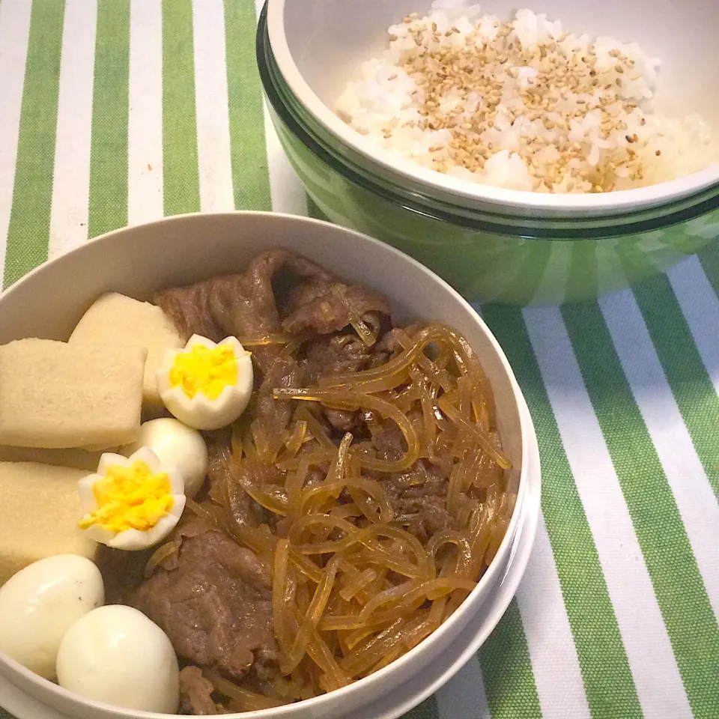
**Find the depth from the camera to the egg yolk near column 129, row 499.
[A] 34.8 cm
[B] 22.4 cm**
B

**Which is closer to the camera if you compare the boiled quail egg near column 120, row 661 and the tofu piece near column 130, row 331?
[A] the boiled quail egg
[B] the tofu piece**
A

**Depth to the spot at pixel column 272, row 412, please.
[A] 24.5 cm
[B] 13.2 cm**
A

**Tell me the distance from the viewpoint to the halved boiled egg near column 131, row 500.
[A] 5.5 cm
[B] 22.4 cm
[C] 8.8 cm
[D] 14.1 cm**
B

